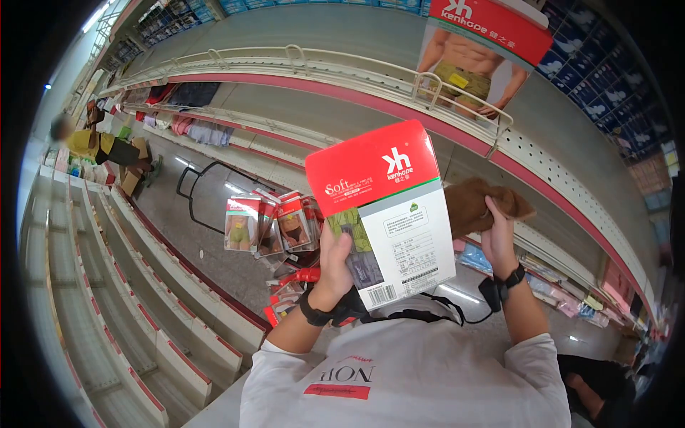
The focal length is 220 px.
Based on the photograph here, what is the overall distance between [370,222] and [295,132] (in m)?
0.539

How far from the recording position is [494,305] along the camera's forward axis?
32.4 cm

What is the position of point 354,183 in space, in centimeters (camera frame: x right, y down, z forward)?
(0.1, -4.2, 21.5)

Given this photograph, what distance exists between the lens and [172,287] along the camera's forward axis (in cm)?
119.1

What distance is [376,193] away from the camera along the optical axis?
22.1cm

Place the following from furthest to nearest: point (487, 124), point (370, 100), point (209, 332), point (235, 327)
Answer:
point (235, 327), point (209, 332), point (370, 100), point (487, 124)

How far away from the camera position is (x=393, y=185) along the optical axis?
0.715 ft

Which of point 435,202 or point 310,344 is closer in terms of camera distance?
point 435,202

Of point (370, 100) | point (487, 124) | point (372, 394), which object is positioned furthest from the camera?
point (370, 100)

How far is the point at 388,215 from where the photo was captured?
0.757ft

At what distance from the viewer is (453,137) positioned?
30.1 cm

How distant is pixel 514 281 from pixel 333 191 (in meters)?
0.347

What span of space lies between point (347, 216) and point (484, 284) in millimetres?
282

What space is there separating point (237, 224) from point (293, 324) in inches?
21.56

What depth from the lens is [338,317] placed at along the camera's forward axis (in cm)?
34.3

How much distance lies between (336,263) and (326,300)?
77 millimetres

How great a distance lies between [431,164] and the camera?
0.212m

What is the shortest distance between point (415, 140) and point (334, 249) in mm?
140

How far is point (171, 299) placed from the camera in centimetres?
98.0

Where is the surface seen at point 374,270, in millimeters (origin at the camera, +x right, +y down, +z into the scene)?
(25, 53, 257)

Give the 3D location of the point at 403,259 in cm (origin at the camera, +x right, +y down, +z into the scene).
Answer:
(5.8, 3.9, 25.3)

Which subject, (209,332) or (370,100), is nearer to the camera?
(370,100)
